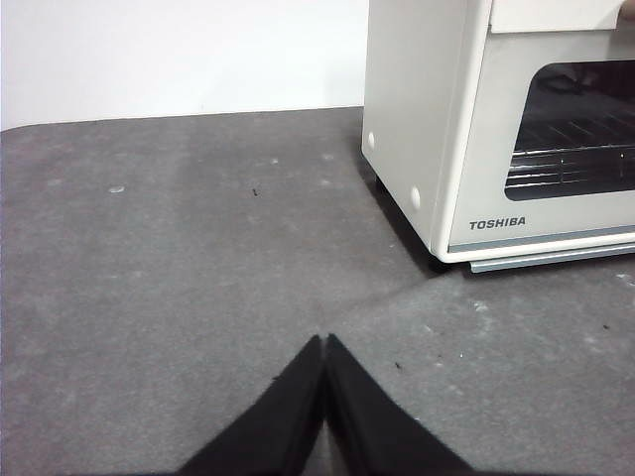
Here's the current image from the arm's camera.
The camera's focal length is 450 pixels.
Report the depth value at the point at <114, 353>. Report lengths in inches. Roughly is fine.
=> Estimated at 11 inches.
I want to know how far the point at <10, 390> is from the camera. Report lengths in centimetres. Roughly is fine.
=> Looks like 26 centimetres.
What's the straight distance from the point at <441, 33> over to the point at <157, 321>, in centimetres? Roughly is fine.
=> About 26 centimetres.
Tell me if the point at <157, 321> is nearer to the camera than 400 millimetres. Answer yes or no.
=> Yes.
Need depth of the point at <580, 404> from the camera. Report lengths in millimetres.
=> That's 254 millimetres.
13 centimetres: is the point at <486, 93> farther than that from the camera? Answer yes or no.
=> Yes.
